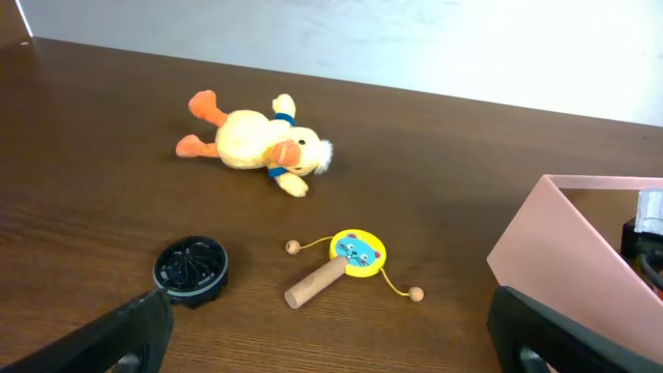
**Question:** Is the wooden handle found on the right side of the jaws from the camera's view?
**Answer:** No.

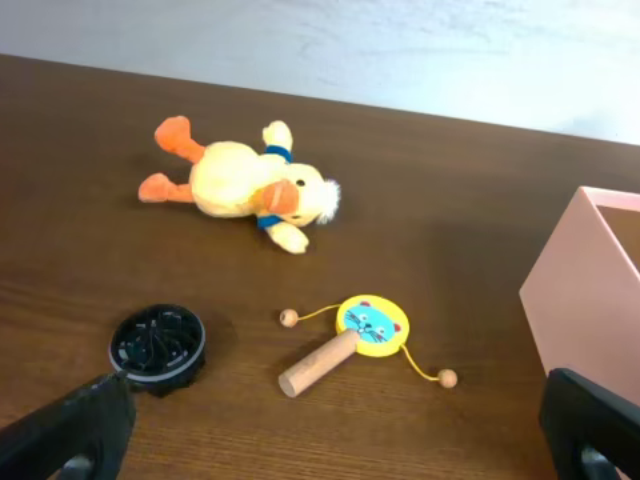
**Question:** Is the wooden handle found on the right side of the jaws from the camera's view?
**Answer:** No.

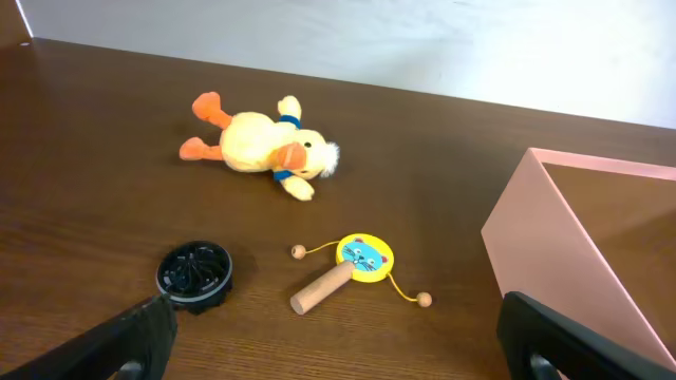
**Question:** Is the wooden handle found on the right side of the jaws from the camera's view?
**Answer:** No.

